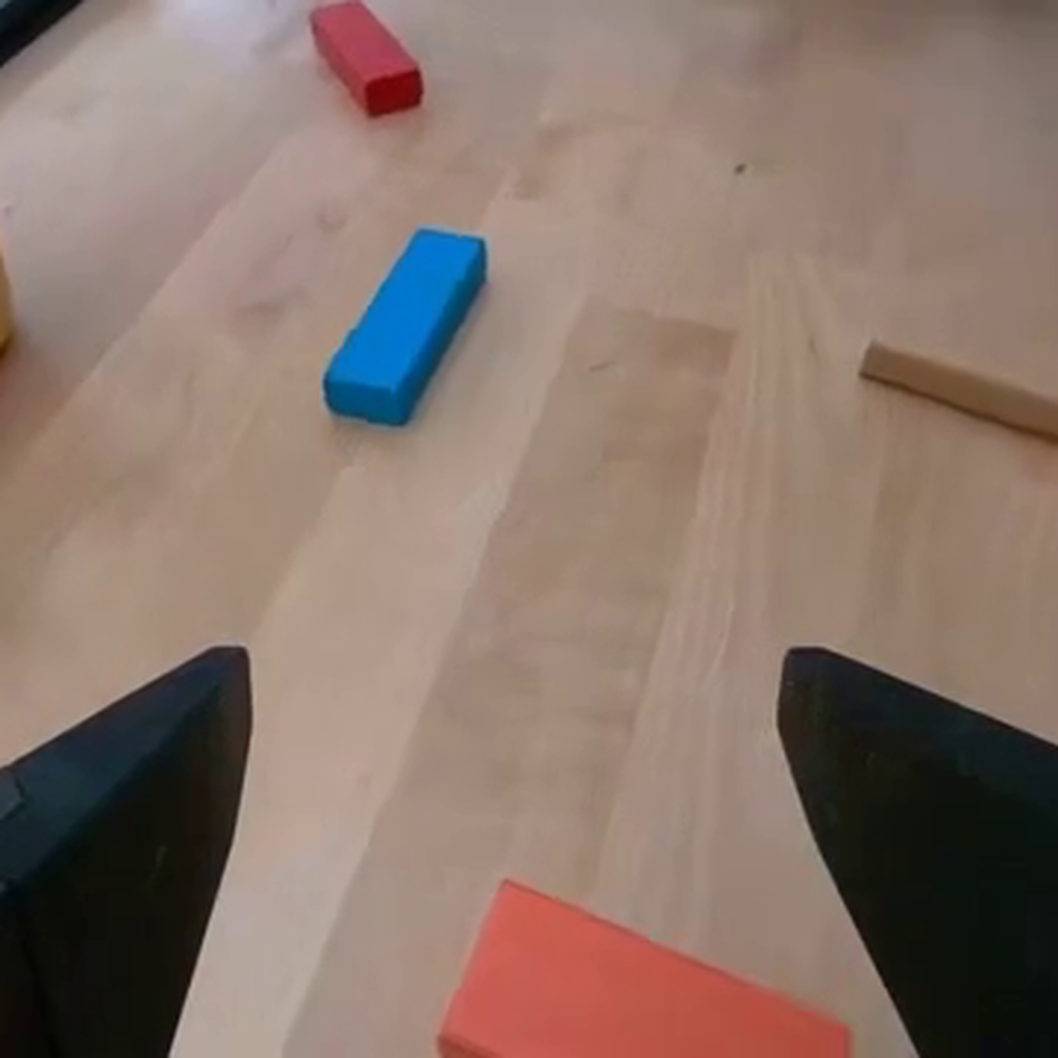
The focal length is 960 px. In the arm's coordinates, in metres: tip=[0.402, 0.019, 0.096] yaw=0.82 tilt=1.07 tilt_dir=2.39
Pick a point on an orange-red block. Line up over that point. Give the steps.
Orange-red block: at (642, 994)
Spot straight below the gripper: (489, 926)
Offset right in the picture ≈ 0.024 m
Offset up in the picture ≈ -0.011 m
Picture right, in the arm's axes = (cos(yaw), sin(yaw)) = (cos(0.82), sin(0.82)) = (0.682, 0.731)
Picture up, in the arm's axes = (-sin(yaw), cos(yaw)) = (-0.731, 0.682)
Move = offset right × picture right + offset up × picture up = 0.024 × (0.682, 0.731) + (-0.011) × (-0.731, 0.682) = (0.024, 0.010) m
Target = tip + move = (0.402, 0.019) + (0.024, 0.010) = (0.426, 0.029) m
Distance to move = √(0.024² + 0.010²) = 0.026 m
Lined up before moving (within 0.02 m)? 0.026 ≥ 0.02, so no
